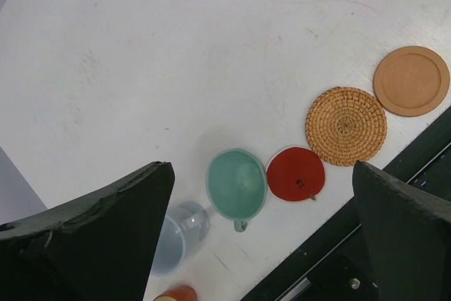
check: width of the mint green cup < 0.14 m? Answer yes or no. Yes
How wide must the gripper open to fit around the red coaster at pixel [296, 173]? 0.084 m
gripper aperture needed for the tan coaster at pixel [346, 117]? 0.106 m
